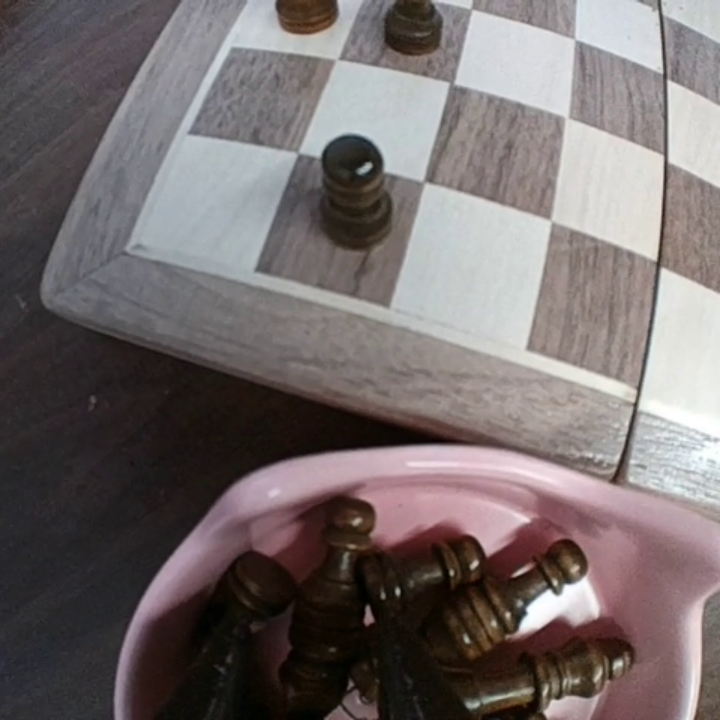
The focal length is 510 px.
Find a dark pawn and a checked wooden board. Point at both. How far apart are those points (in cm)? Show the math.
Dark pawn: at (354, 206), depth ≈ 8.9 cm
Checked wooden board: at (495, 323), depth ≈ 9.9 cm
Difference in the image plane ≈ 3.6 cm
Depth difference = 9.9 − 8.9 = 1.0 cm
Distance = √(difference in the image plane² + depth difference²) = √(3.6² + 1.0²) = 3.7 cm
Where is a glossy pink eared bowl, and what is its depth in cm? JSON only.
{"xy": [662, 558], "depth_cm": 6.9}
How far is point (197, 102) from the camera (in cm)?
11.5
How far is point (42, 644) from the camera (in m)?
0.128
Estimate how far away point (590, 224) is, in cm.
9.9
